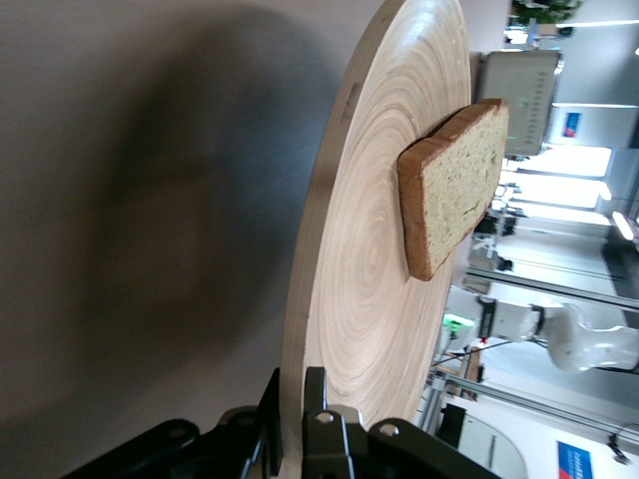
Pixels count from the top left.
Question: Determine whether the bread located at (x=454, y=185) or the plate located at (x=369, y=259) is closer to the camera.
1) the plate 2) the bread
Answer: 1

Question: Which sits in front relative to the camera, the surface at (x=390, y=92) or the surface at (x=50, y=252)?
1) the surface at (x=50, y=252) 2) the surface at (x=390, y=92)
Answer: 1

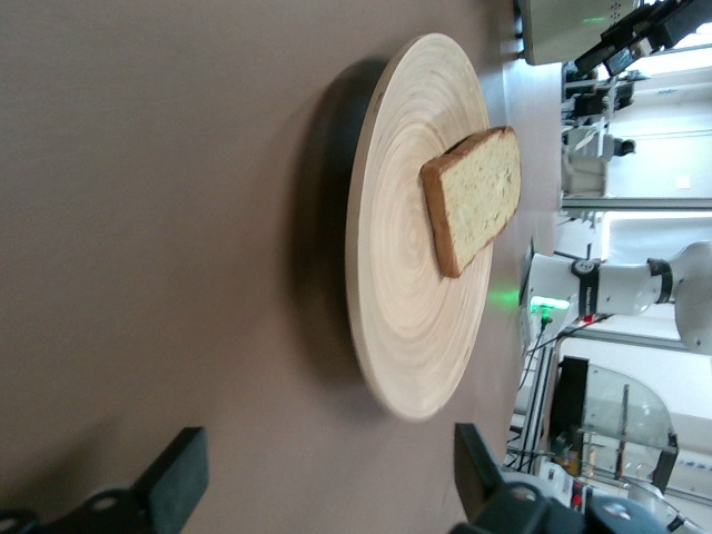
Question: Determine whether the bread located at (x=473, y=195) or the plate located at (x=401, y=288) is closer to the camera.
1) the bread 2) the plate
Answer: 2

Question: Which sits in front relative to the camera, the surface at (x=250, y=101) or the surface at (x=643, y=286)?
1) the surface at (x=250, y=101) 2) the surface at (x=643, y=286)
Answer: 1

